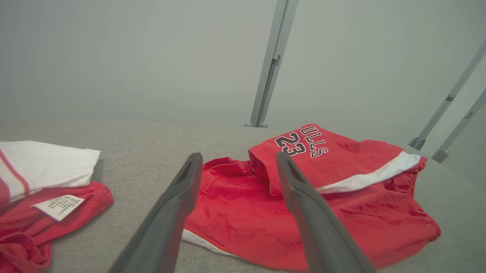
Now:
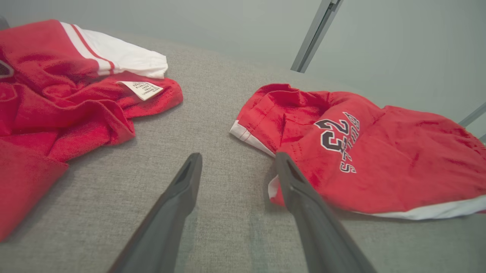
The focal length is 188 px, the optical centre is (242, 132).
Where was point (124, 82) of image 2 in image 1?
[39, 205]
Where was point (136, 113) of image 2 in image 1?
[53, 234]
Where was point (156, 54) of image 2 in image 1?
[88, 152]
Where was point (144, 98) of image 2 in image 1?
[60, 219]
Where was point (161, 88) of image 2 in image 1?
[82, 199]
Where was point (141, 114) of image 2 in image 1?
[59, 234]
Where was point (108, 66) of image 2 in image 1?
[21, 190]
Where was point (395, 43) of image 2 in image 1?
[338, 80]
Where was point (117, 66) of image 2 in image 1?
[33, 186]
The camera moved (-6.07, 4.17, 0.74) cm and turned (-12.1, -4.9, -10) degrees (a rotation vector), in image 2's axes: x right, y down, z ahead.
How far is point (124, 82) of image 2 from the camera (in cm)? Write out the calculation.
Same point in image 1: (39, 205)
Lens distortion: too large to triangulate
Depth by eye ≈ 16.2 cm
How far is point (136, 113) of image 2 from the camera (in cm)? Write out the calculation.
Same point in image 1: (53, 234)
Lens distortion: too large to triangulate
Depth by eye ≈ 16.9 cm
